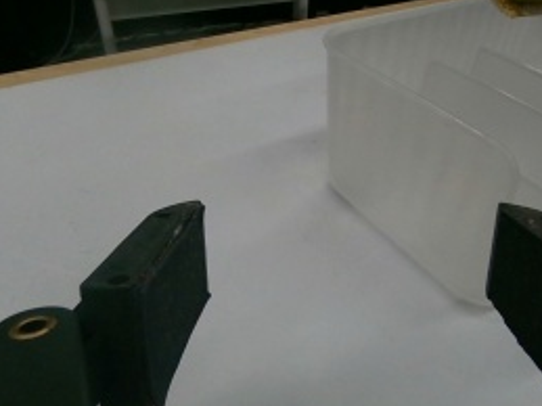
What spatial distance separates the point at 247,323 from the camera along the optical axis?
21.1 cm

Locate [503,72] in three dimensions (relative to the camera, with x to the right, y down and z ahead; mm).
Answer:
(153, -86, 288)

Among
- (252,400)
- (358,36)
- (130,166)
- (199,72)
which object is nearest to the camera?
(252,400)

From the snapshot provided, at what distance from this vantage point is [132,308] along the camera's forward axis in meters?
0.066

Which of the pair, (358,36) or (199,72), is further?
(199,72)

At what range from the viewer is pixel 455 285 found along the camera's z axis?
21.2 centimetres

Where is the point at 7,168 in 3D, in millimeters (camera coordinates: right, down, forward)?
(-162, -21, 292)

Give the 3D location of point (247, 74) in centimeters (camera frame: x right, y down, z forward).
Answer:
(-1.9, -11.1, 39.5)

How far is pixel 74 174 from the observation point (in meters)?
0.288

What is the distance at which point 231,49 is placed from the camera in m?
0.434

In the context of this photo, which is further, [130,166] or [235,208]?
[130,166]

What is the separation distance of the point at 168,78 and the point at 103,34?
134.1 cm

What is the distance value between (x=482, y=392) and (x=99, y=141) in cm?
27.1

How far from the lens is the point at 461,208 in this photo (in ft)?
0.621

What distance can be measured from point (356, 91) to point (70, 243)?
0.548 ft

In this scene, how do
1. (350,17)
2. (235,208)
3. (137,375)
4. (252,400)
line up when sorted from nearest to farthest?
(137,375), (252,400), (235,208), (350,17)

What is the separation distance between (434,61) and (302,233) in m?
0.137

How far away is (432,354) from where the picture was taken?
0.198 meters

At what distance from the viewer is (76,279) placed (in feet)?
0.750

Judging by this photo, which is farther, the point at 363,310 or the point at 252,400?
the point at 363,310

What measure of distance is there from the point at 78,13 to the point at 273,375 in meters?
1.776

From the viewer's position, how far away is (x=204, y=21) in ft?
5.789

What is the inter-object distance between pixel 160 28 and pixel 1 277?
65.21 inches
